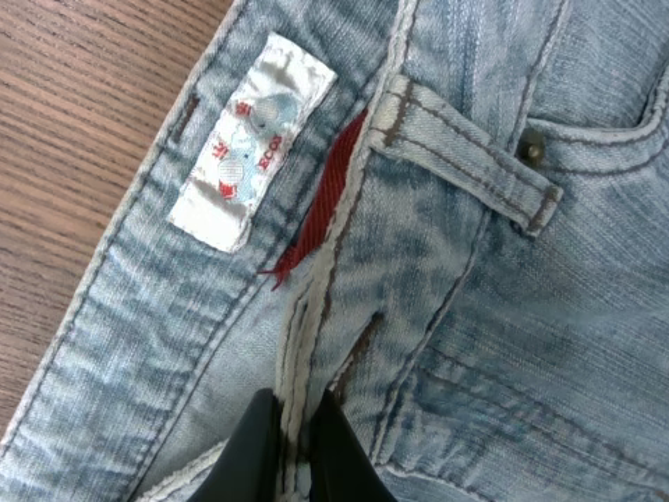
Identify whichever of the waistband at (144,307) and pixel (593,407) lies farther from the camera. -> pixel (593,407)
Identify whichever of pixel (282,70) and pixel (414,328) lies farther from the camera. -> pixel (414,328)
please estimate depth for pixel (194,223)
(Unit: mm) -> 107 millimetres
